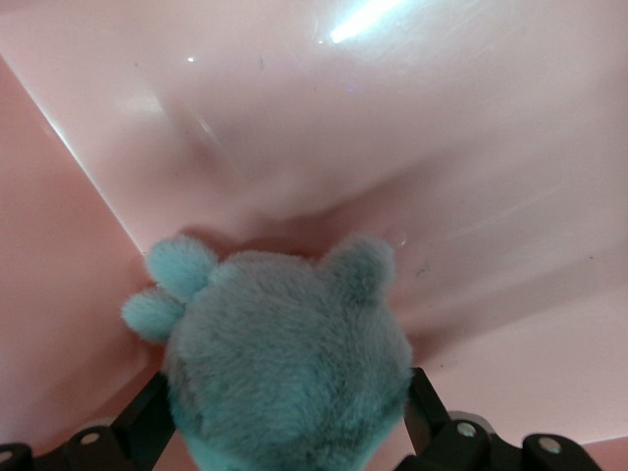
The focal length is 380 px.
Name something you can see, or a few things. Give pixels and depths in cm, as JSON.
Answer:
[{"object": "pink bin", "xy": [472, 129], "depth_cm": 13.4}, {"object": "teal plush toy", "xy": [285, 358], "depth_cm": 11.8}]

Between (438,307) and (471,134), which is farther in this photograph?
(438,307)

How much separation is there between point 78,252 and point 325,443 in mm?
117

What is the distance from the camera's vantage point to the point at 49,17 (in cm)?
13.2

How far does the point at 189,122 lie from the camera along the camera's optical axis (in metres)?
0.143

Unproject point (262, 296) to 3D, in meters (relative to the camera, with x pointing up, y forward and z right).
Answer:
(-0.020, 0.125, -0.018)

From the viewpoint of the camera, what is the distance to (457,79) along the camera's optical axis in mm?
128

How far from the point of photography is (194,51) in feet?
0.433

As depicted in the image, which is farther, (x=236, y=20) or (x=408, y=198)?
(x=408, y=198)

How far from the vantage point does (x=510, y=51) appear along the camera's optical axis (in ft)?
0.402

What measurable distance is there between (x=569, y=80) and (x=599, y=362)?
127mm

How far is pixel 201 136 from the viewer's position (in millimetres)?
145

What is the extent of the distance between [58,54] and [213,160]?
6.6 centimetres

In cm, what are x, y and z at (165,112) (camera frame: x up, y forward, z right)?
(4.7, 14.2, -5.7)

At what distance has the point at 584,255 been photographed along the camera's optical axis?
0.150 m

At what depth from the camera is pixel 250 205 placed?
0.155 metres

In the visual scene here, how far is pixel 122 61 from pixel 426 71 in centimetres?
10.8

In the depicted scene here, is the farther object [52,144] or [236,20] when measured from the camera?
[52,144]
